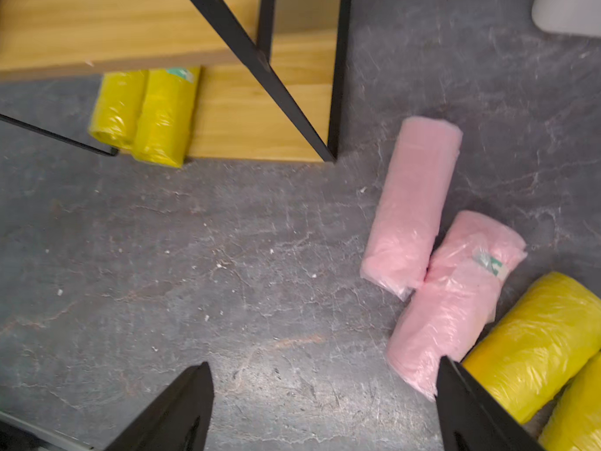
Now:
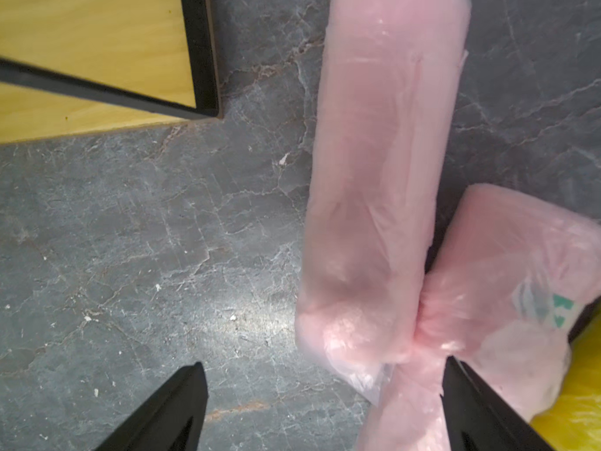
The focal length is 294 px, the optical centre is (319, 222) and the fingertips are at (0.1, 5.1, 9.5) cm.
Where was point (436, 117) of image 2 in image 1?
[444, 176]
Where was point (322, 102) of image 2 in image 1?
[393, 162]
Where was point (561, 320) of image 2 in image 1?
[496, 271]
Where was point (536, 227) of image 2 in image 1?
[487, 227]
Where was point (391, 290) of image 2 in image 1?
[415, 250]
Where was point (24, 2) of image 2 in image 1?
[249, 97]
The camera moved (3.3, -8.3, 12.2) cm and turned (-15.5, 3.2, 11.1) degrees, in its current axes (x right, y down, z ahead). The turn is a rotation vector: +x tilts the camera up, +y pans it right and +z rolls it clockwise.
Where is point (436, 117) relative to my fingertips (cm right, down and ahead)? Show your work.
In image 1: (444, 176)
Lens distortion: small
Without the rotation = (444, 176) rotated by (15.5, -3.2, -11.1) degrees = (416, 67)
Parallax in y = 67 - 117 = -50 px
Pixels from centre = 67 - 222 = -155 px
Depth = (focal length × move down - pixels from centre × move ahead) / parallax = (294 × (-8.3) - (-155) × 12.2) / (-50) = (-2440.2 - (-1891)) / (-50) = -549.2 / (-50) = 11.0 cm
Right of the camera ≈ 4.4 cm
Down from the camera ≈ -3.6 cm
Offset = (right, down, depth) - fingertips = (4.4, -3.6, 11.0) - (0.1, 5.1, 9.5) = (4.3, -8.7, 1.5) cm
Between the fingers? no
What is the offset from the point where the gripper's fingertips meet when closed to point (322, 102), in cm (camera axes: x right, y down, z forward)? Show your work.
In image 1: (393, 162)
Lens distortion: small, but non-square pixels can throw off triangulation
Depth by eye ≈ 11.4 cm
Right of the camera ≈ 0.1 cm
Down from the camera ≈ -4.3 cm
Offset = (right, down, depth) - fingertips = (0.1, -4.3, 11.4) - (0.1, 5.1, 9.5) = (0.0, -9.4, 1.9) cm
Between the fingers? no
